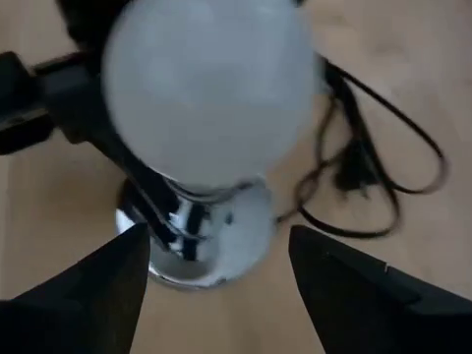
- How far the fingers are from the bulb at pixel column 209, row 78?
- 2.1 in
